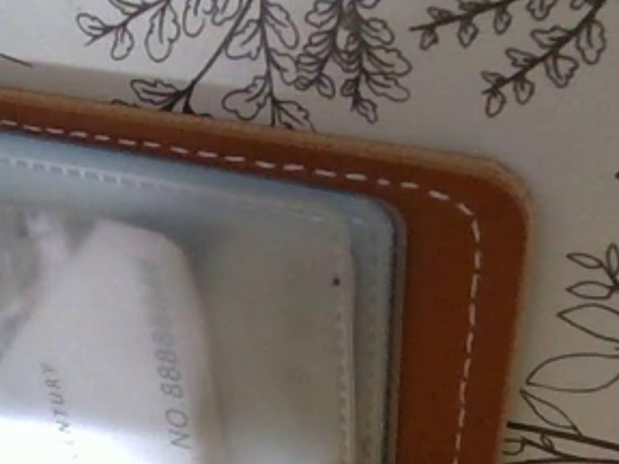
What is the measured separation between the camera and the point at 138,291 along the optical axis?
0.085m

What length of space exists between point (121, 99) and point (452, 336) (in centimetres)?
4.0

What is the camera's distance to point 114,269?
8.5 centimetres

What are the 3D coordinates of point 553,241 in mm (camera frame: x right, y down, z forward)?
(21, 1, 74)

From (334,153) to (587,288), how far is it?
0.98 inches

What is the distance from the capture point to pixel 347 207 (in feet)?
0.244

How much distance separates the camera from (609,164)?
69 mm

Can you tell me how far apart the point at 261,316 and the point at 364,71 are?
25 mm

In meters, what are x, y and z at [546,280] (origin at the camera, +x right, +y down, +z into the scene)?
(0.021, 0.004, 0.076)

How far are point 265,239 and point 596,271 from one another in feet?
0.095

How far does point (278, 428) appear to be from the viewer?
88mm

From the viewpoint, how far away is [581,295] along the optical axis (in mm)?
76

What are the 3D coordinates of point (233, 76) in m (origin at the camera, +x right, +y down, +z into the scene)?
(-0.007, -0.015, 0.079)

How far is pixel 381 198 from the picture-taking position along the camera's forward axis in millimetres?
75

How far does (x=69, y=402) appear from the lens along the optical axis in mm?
96

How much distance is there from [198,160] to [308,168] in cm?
1.1

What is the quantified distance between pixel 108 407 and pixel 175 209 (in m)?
0.029

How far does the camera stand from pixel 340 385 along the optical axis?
0.272 feet
